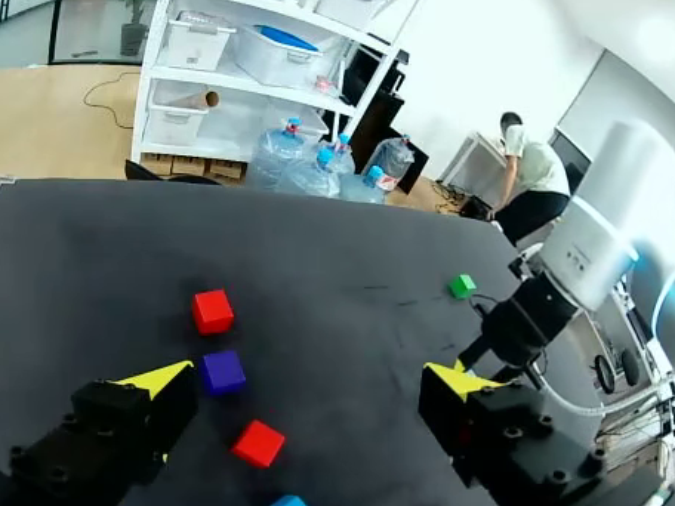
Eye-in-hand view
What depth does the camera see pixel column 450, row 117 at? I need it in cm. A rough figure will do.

247

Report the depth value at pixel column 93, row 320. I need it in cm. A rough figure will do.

22

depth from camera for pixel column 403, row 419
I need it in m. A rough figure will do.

0.31

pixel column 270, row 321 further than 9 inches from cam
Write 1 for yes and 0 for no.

1

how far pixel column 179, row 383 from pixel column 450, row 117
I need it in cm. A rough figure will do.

290

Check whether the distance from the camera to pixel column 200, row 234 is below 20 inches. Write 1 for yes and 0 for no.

1

